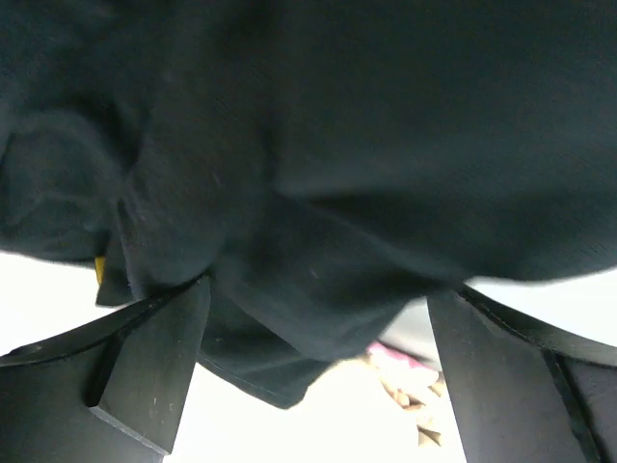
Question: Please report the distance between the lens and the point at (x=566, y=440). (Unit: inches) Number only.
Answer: 2.6

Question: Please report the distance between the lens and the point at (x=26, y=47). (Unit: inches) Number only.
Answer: 3.4

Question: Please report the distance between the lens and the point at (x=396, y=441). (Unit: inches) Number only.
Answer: 10.5

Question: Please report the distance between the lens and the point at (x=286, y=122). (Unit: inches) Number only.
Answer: 3.3

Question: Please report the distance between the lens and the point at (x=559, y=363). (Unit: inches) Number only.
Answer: 2.6

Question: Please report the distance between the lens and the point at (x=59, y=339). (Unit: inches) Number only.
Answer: 3.3

